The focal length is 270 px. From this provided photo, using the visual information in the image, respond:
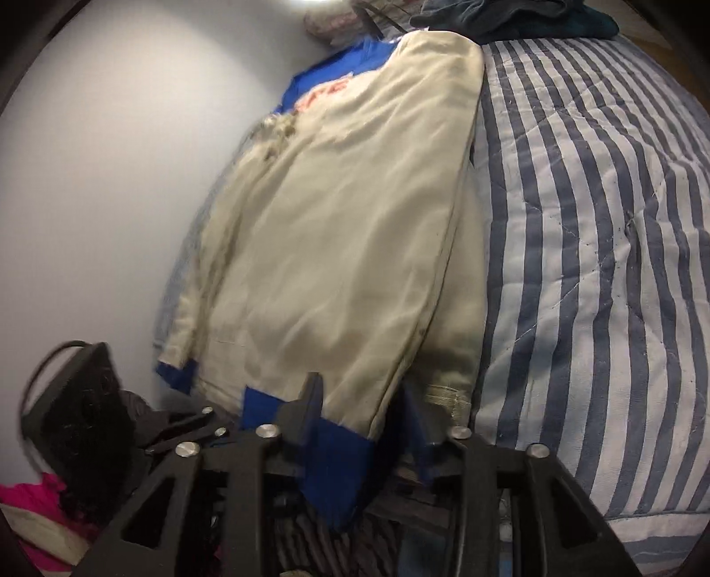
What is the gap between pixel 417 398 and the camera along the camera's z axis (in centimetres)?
9.5

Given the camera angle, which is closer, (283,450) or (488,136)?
(283,450)

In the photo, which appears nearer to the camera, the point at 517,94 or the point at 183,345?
the point at 517,94

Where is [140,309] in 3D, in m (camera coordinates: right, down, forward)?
(-0.541, 0.017, 0.542)

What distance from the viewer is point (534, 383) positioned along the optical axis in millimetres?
102

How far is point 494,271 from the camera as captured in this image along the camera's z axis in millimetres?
130

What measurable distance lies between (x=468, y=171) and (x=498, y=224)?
0.047m

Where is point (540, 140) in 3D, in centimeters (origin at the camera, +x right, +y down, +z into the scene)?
(12.8, -11.1, 12.8)

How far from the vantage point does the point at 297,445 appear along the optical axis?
6.9 centimetres

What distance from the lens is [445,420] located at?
0.262ft

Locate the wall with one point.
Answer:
(111, 177)

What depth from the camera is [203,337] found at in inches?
11.21

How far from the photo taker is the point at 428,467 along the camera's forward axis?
0.064 metres

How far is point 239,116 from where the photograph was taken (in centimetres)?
68.5

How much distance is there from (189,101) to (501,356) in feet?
3.266

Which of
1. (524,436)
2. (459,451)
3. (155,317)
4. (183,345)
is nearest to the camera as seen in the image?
(459,451)

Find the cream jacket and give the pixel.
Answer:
(346, 230)

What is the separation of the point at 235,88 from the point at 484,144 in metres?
0.933

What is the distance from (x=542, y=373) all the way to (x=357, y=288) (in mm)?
106
